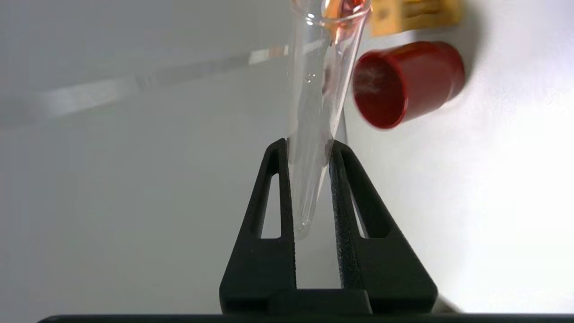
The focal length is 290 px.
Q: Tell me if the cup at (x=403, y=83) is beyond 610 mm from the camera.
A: nope
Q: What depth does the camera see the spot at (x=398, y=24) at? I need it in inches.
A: That's 9.8 in.
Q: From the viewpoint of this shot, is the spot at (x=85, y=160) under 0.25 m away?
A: nope
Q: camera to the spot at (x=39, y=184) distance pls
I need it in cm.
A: Close to 36.9 cm.
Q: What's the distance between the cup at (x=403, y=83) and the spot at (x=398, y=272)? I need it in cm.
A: 22.9 cm or so.
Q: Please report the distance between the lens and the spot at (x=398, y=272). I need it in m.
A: It's roughly 0.070 m from the lens.
